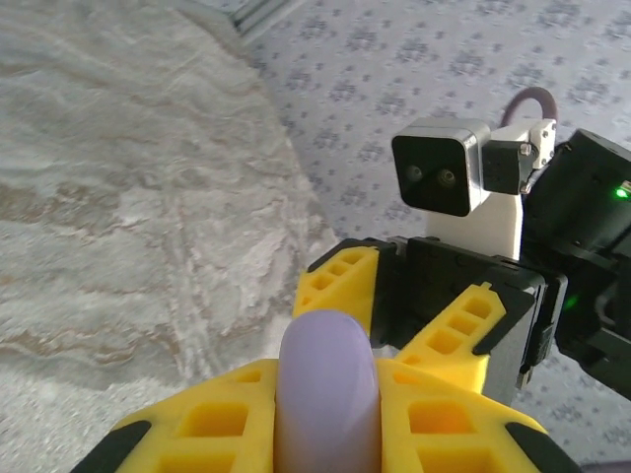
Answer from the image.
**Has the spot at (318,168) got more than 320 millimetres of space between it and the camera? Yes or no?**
yes

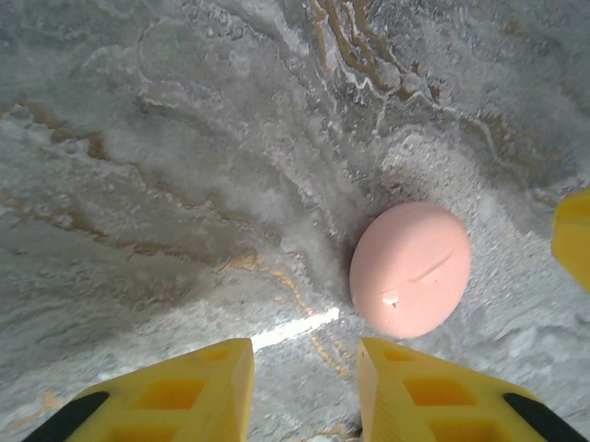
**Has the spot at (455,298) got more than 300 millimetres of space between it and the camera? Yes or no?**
no

